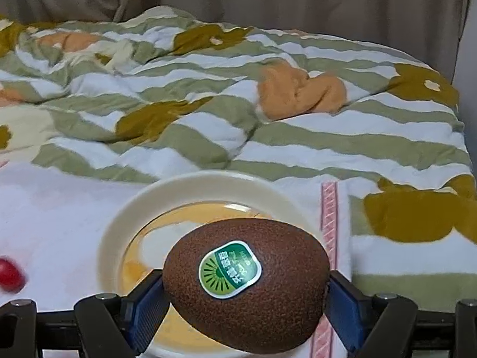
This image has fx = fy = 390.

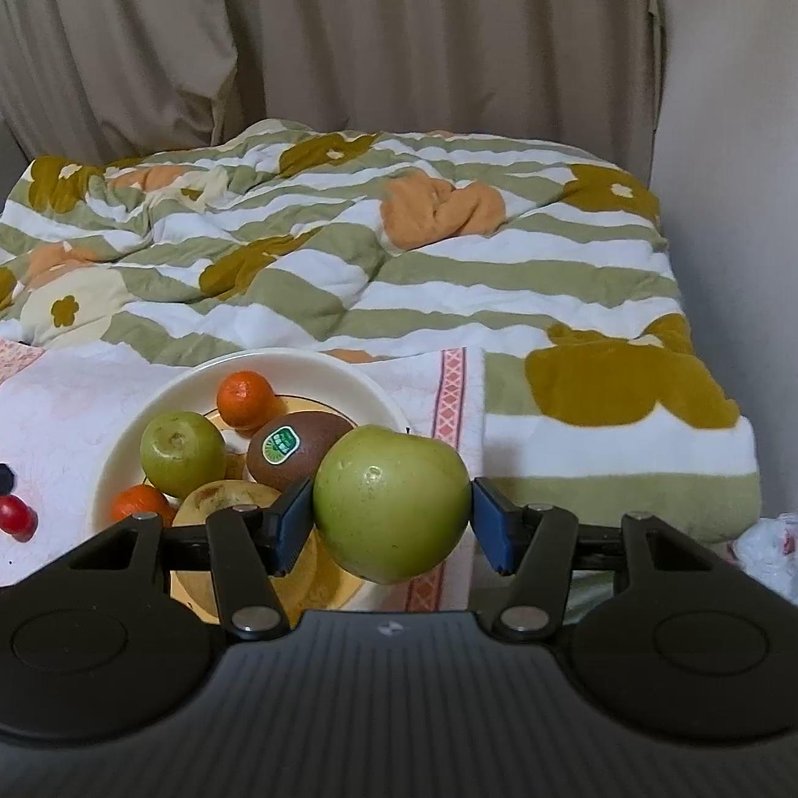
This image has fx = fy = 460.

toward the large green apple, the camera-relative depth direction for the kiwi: closer
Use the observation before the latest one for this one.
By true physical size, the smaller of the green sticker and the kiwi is the green sticker.
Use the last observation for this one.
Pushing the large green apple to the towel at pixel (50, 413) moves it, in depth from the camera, farther
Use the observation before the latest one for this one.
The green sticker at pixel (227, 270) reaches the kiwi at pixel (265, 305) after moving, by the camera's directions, 1 centimeter to the right, 1 centimeter down and 0 centimeters back.
